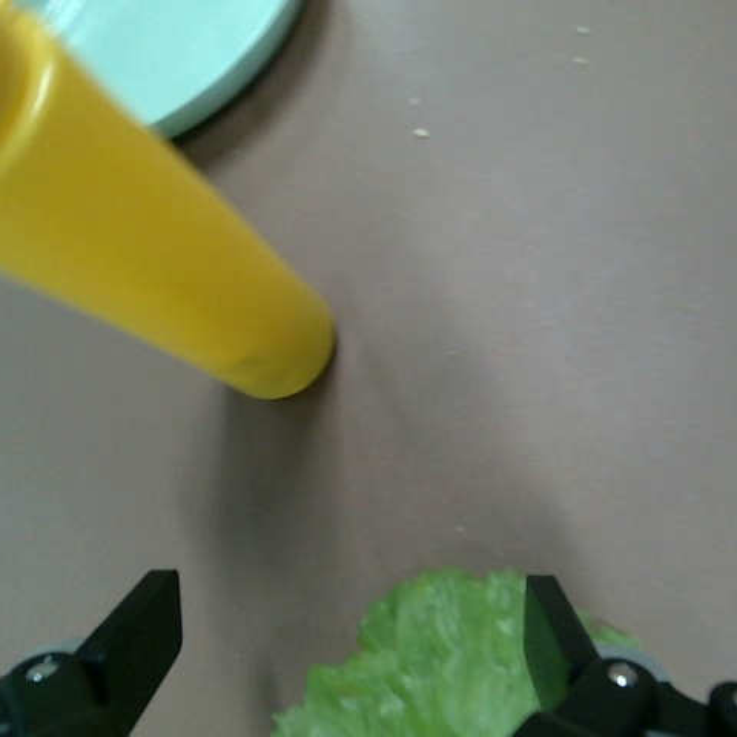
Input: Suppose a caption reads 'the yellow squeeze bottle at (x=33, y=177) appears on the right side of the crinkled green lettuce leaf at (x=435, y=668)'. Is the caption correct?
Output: No
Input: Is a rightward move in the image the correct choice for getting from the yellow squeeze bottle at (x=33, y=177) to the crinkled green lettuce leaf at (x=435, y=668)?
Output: Yes
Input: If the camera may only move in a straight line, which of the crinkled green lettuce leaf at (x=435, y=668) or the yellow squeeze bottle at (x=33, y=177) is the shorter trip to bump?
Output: The yellow squeeze bottle
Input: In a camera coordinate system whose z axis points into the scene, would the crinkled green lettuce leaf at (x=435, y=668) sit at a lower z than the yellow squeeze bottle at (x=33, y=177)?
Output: No
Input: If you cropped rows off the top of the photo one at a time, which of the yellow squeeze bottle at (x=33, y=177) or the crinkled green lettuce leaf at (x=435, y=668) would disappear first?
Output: The yellow squeeze bottle
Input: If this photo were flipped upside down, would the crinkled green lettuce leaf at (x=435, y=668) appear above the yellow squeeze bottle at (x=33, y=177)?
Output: Yes
